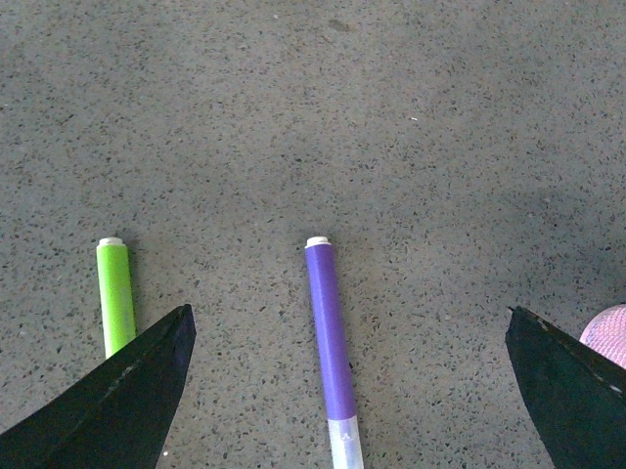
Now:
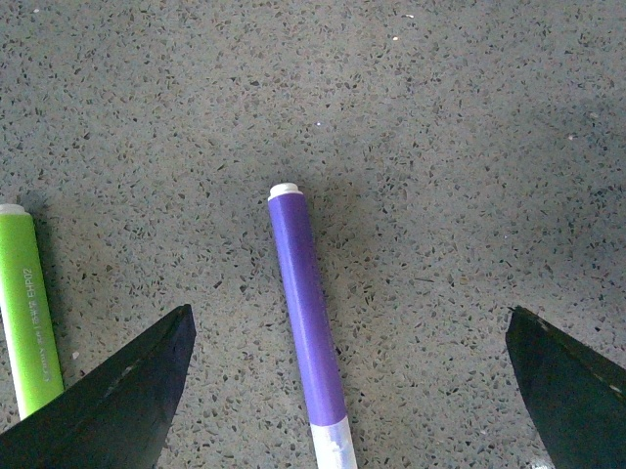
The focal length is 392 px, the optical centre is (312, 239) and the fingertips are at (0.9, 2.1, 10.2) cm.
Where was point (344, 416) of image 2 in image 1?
[354, 415]
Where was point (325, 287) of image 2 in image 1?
[343, 316]
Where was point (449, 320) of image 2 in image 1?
[435, 347]
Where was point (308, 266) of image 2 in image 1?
[333, 298]
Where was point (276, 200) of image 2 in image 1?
[312, 249]
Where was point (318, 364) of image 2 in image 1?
[337, 370]
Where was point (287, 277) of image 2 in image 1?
[316, 305]
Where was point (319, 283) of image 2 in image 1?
[340, 312]
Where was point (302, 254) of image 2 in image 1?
[329, 289]
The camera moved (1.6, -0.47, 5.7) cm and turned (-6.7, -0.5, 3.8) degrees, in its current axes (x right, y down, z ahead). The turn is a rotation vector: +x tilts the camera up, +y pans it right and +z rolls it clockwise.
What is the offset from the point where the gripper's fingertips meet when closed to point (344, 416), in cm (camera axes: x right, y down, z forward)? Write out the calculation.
Match in image 1: (354, 415)
Lens distortion: small
With the camera's turn undone = (354, 415) rotated by (6.7, 0.5, -3.8) degrees = (365, 360)
Parallax in y = 360 - 416 = -56 px
Pixels from centre = 360 - 239 = 121 px
Depth = (focal length · move down - pixels from centre · move ahead) / parallax = (392 · (-0.47) - 121 · 5.7) / (-56) = (-184.24 - 689.7) / (-56) = -873.94 / (-56) = 15.6 cm
Right of the camera = (x - centre x) · depth / focal length = (344 - 312) · 15.6 / 392 = 1.3 cm
Down from the camera = (y - centre y) · depth / focal length = (416 - 239) · 15.6 / 392 = 7.0 cm
From the fingertips = (right, down, depth) - fingertips = (1.3, 7.0, 15.6) - (0.9, 2.1, 10.2) = (0.4, 4.9, 5.4) cm
Between the fingers? no
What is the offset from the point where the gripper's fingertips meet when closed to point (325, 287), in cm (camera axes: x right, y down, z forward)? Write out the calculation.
Match in image 1: (343, 316)
Lens distortion: small
With the camera's turn undone = (343, 316) rotated by (6.7, 0.5, -3.8) degrees = (349, 267)
Parallax in x = 349 - 325 = 24 px
Pixels from centre = 349 - 312 = 37 px
Depth = (focal length · move right - pixels from centre · move ahead) / parallax = (392 · 1.6 - 37 · 5.7) / 24 = (627.2 - 210.9) / 24 = 416.3 / 24 = 17.3 cm
Right of the camera = (x - centre x) · depth / focal length = (325 - 312) · 17.3 / 392 = 0.6 cm
Down from the camera = (y - centre y) · depth / focal length = (287 - 239) · 17.3 / 392 = 2.1 cm
From the fingertips = (right, down, depth) - fingertips = (0.6, 2.1, 17.3) - (0.9, 2.1, 10.2) = (-0.3, 0.0, 7.1) cm
Between the fingers? no
